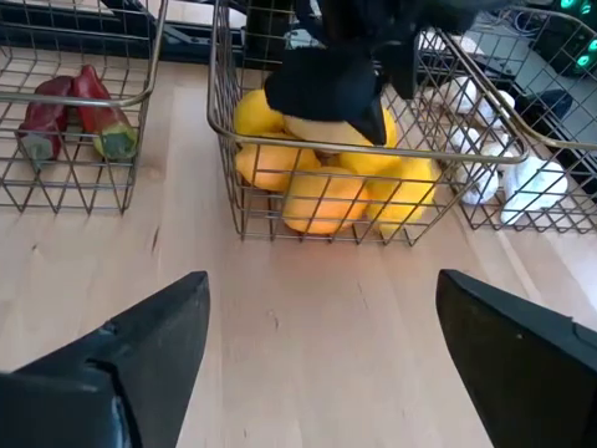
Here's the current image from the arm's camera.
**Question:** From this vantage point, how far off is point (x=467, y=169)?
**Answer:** That's 41.0 cm.

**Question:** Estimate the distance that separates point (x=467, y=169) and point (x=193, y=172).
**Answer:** They're about 26.9 cm apart.

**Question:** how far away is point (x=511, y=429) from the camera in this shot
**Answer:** Somewhere near 7.8 cm.

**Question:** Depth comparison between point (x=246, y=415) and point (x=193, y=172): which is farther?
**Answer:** Point (x=193, y=172), by depth.

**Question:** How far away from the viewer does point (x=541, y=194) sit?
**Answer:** 39.8 cm.

